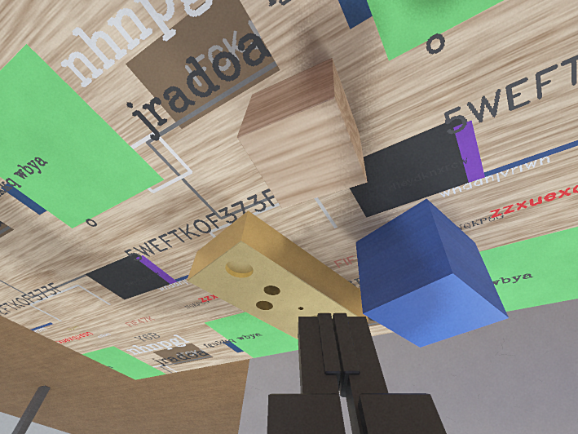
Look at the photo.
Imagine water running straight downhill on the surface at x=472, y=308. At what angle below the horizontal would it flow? 0 degrees.
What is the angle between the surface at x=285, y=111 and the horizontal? 90 degrees.
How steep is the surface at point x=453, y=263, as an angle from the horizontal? 89 degrees.
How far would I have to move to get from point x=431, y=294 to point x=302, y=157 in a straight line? 0.105 m.
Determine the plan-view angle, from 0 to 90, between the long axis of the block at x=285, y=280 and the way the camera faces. 50 degrees.
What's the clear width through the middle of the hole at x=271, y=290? 0.012 m.
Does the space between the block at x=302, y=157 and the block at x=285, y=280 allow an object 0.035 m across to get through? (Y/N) Y.
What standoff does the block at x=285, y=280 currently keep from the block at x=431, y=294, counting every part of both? 0.034 m.
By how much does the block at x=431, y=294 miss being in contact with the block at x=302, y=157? 0.064 m.
